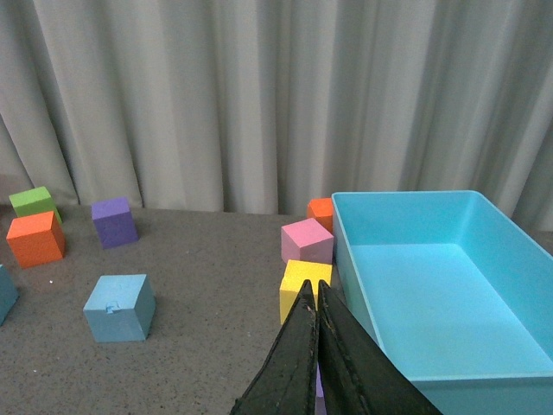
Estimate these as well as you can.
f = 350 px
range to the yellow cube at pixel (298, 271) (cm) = 44
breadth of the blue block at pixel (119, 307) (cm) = 9
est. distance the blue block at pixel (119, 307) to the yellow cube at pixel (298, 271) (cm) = 21
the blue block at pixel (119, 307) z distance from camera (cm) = 39
